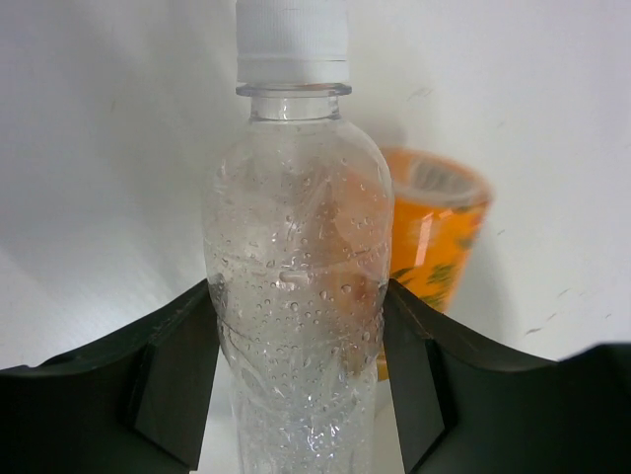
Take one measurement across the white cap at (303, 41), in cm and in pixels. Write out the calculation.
Physical span ~ 3.1 cm
Edges: (237, 41), (346, 41)
Span in pixels = 346 - 237 = 109 px
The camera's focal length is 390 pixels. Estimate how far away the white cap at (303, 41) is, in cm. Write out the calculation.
Distance from the camera = focal length * physical span / span in pixels = 390 * 3.1 / 109 = 11.1 cm
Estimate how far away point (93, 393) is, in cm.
6.1
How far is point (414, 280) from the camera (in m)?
0.159
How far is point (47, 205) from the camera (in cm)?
16.0
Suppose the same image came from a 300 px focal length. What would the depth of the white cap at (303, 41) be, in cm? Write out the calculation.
Distance from the camera = focal length * physical span / span in pixels = 300 * 3.1 / 109 = 8.5 cm
